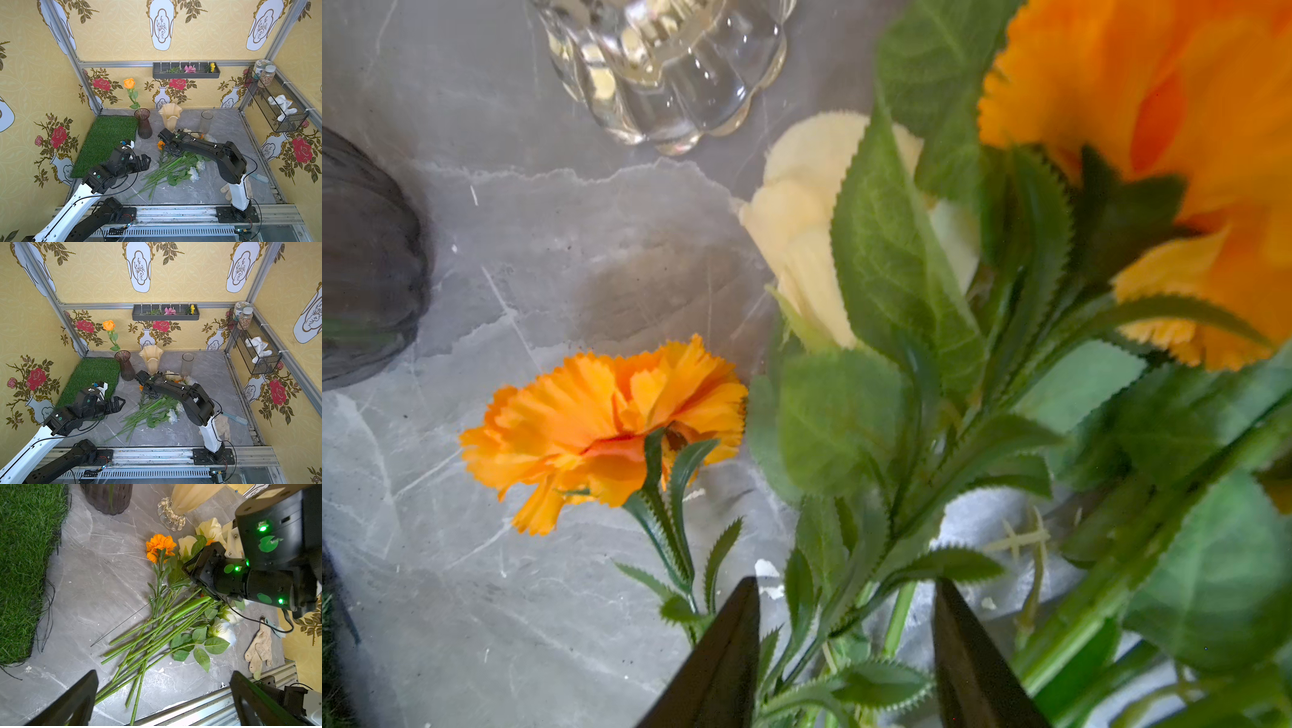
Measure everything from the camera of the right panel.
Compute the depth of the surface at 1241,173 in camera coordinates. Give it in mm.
56 mm
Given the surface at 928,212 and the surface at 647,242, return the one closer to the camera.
the surface at 928,212
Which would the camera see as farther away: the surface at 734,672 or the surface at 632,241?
the surface at 632,241
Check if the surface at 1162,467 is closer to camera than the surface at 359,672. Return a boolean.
true
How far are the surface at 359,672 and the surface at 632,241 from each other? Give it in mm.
251 mm
